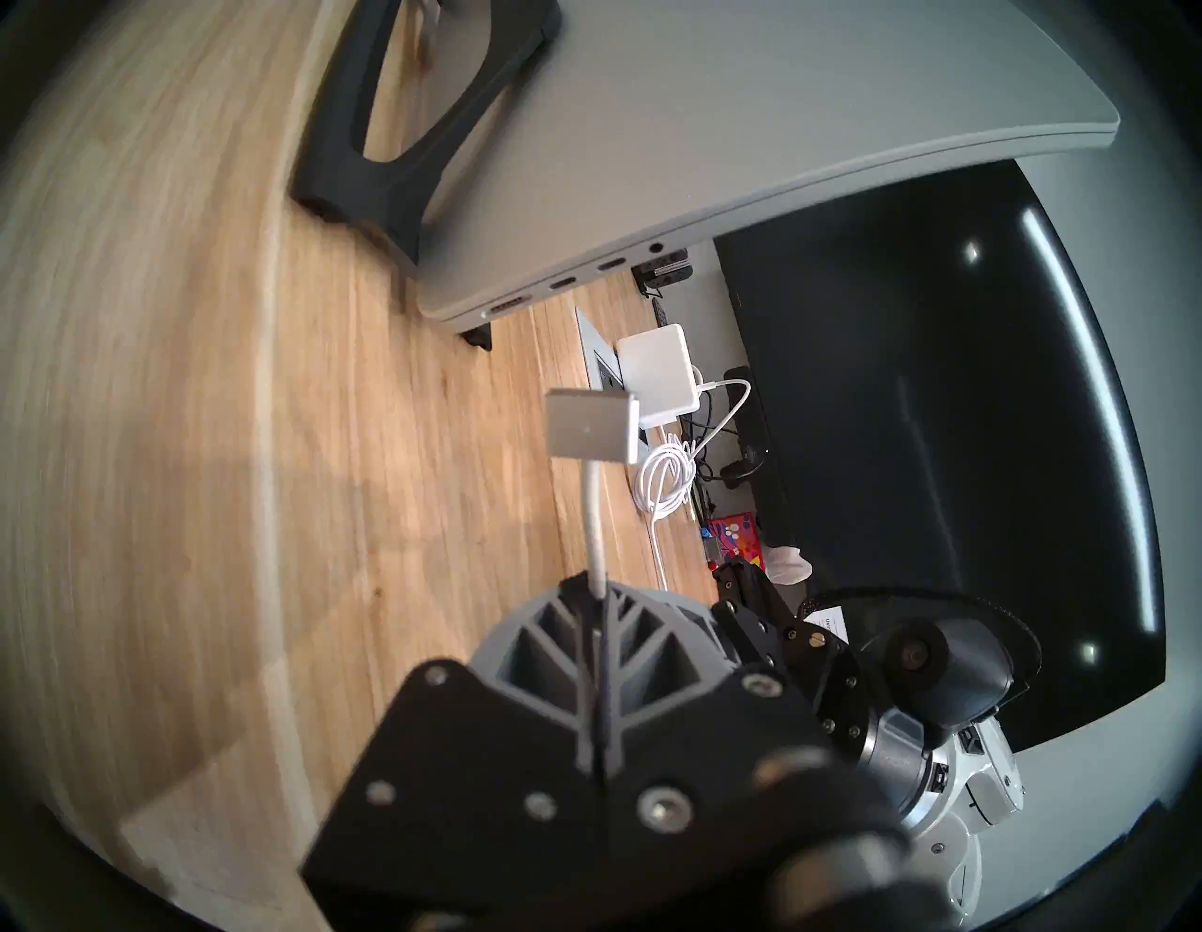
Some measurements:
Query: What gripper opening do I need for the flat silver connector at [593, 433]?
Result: Best guess: 21 mm.
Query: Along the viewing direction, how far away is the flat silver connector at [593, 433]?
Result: 101 mm.
